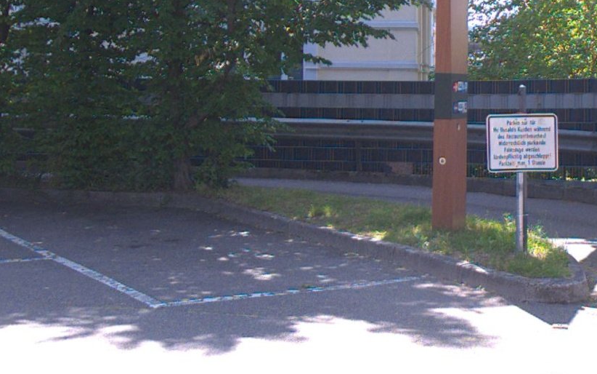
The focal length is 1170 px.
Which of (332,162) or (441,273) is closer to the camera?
(441,273)

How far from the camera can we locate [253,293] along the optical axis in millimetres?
9253

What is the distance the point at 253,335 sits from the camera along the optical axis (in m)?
7.75

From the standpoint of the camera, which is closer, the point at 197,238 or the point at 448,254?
the point at 448,254

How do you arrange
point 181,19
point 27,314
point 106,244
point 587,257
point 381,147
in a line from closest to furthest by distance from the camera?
point 27,314
point 587,257
point 106,244
point 181,19
point 381,147

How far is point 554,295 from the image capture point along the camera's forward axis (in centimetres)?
873

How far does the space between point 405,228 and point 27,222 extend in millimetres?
4473

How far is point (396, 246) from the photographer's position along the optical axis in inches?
413

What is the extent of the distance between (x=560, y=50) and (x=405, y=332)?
678 inches

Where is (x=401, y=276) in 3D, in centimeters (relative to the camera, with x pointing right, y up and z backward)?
(87, -71, -993)

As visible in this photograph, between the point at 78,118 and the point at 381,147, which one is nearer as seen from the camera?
the point at 78,118

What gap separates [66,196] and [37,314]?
252 inches

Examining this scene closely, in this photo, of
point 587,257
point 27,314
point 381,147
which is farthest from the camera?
point 381,147

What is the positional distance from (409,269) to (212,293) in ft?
6.18

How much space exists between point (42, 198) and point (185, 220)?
2.49 metres

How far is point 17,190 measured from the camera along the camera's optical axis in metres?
15.1

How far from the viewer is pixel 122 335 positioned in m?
7.77

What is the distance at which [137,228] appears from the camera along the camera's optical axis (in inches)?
505

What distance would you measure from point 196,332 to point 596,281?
3.49 m

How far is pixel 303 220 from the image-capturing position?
1228 cm

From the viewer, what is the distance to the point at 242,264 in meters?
10.5

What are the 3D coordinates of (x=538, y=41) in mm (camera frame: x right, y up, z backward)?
(4635, 2656, -22266)

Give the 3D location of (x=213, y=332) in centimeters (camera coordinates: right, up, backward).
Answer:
(-55, -89, -784)
